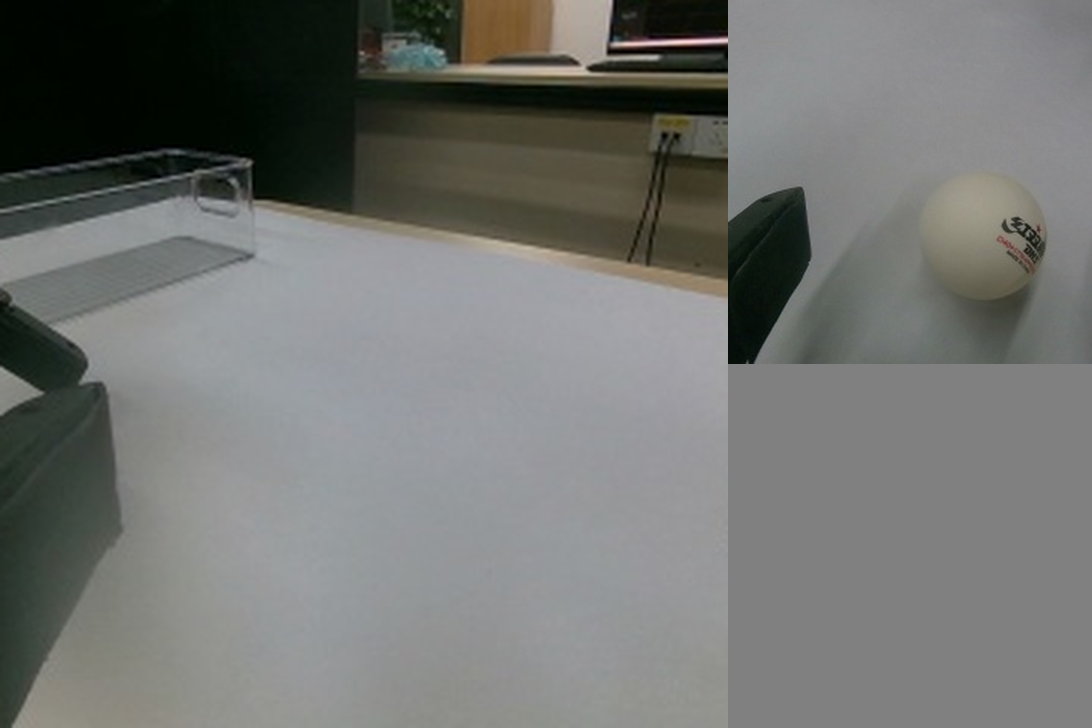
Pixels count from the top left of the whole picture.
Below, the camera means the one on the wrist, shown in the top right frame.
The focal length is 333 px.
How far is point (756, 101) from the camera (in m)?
0.164
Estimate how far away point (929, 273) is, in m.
0.121
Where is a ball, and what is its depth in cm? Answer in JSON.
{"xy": [984, 234], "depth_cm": 9.0}
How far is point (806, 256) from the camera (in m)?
0.092
